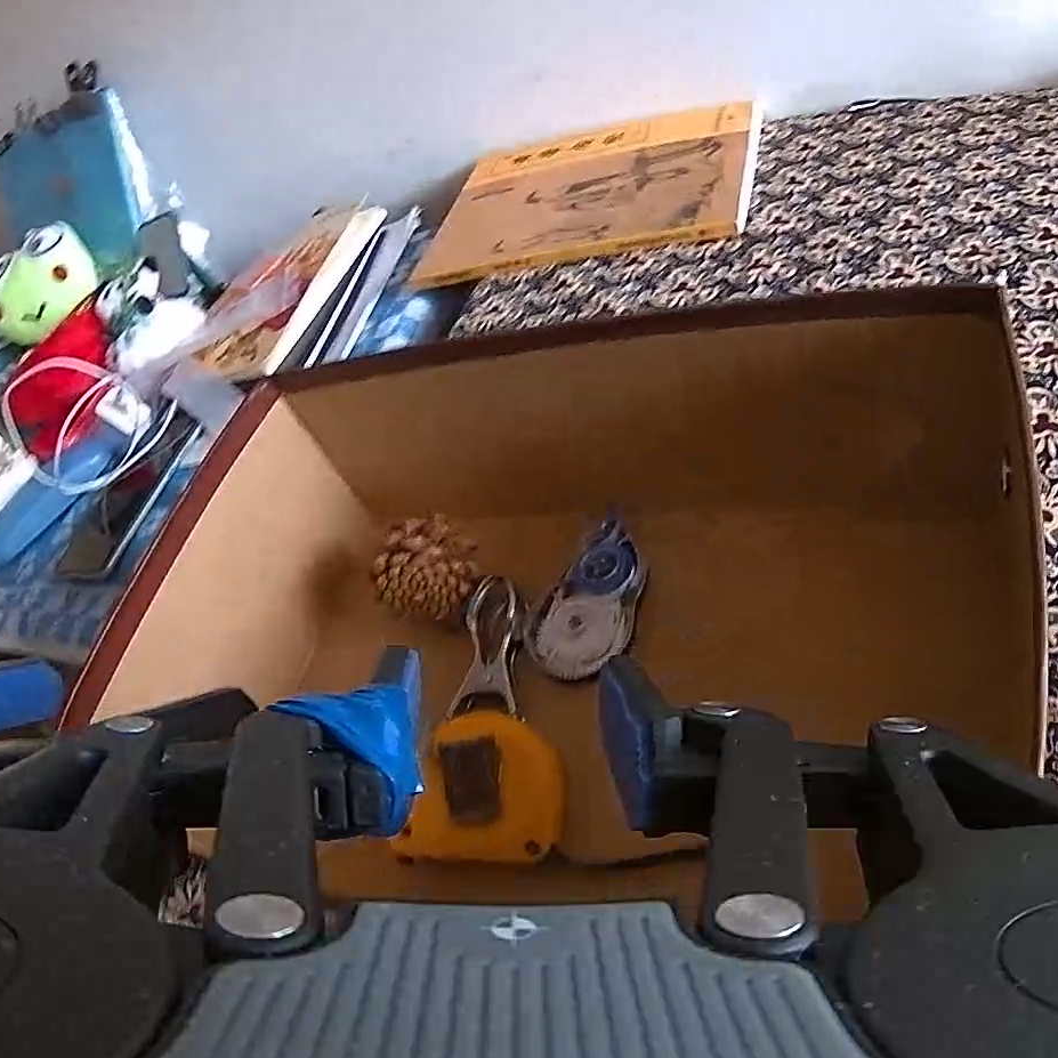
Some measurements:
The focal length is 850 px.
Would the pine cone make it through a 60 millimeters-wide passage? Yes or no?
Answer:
Yes
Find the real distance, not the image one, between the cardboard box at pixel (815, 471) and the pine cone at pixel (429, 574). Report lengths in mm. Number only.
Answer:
168
